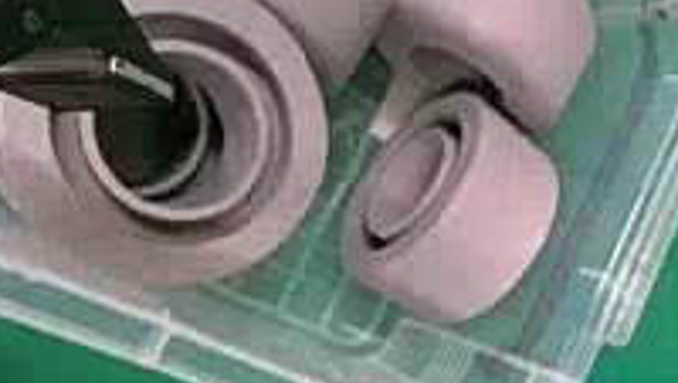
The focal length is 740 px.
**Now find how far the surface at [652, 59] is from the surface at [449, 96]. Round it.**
around 0.09 metres

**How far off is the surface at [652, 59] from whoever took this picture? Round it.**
around 0.32 metres

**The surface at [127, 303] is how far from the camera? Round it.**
around 0.21 metres

